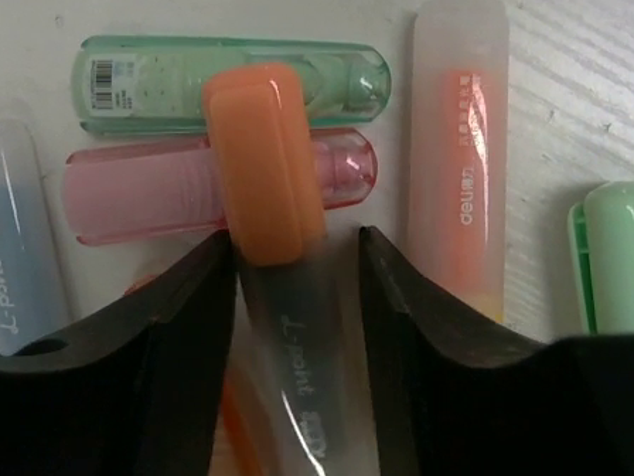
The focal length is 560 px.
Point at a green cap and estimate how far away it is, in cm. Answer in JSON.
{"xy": [614, 228], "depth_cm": 12.8}
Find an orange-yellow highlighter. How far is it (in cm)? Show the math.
Position in the image: (460, 68)
Edges: (411, 158), (506, 160)
Size in pixels = √((506 − 411)² + (160 − 158)²) = 95 px
Physical size ≈ 2.3 cm
Distance = focal length × physical size ÷ size in pixels = 560 × 2.3 ÷ 95 = 13.6 cm
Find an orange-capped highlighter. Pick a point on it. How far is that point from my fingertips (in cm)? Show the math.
Where the fingertips would meet: pixel (297, 241), depth ≈ 14.9 cm
Orange-capped highlighter: pixel (252, 101), depth ≈ 12.5 cm
Forward = object depth − fingertip depth = 12.5 − 14.9 = -2.4 cm
Right of the fingertips ≈ -0.9 cm
Down from the fingertips ≈ -3.4 cm
Total distance = √(forward² + right² + down²) = √((-2.4)² + (-0.9)² + (-3.4)²) = 4.3 cm
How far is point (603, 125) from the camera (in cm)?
14.2
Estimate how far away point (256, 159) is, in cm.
12.6
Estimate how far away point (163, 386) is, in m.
0.079
